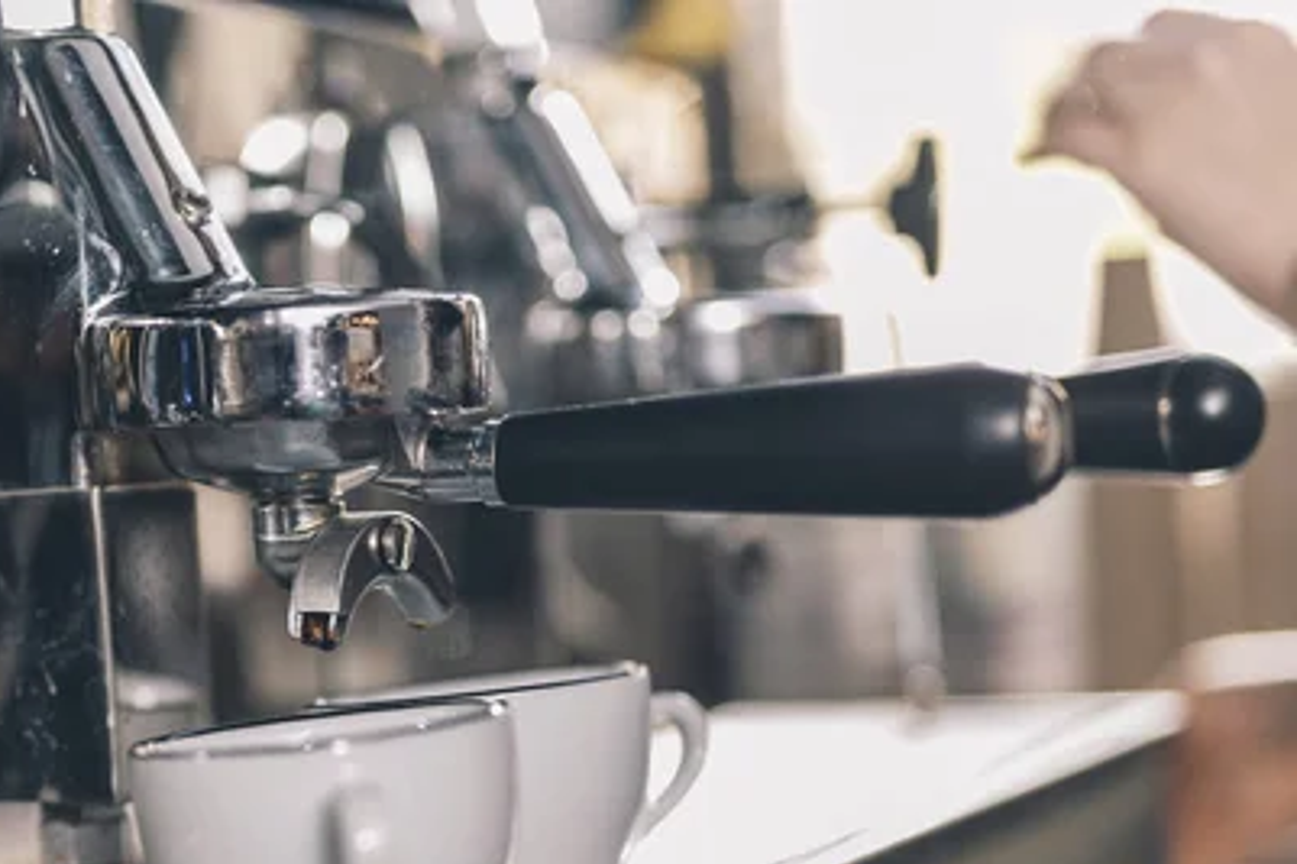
Operator: Between the black rubber grip at (800, 451) and the white ceramic cup at (331, 852), what's the distance? Measure in cm. Return JSON.
Robot: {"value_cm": 11.4}
Operator: Which is at a greater distance from the camera, pixel (21, 315) or the black rubber grip at (800, 451)? Return JSON.
Robot: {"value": "pixel (21, 315)"}
Operator: distance camera the white ceramic cup at (331, 852)
Measure in cm. Return JSON.
Robot: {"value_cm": 66.4}
Operator: dist pixel (305, 111) to pixel (819, 441)? Measure in cm. Return JSON.
Robot: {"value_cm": 38.2}
Operator: For this image, determine the depth of pixel (574, 787). Measure in cm. Return JSON.
Robot: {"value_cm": 75.7}
Operator: I'm trying to tell which is farther from the camera, pixel (305, 111) or pixel (819, 441). Return JSON.
Robot: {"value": "pixel (305, 111)"}
Operator: What's the straight distance from pixel (21, 315) over to pixel (574, 787)? Measure in cm. Return JSON.
Robot: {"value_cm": 15.8}
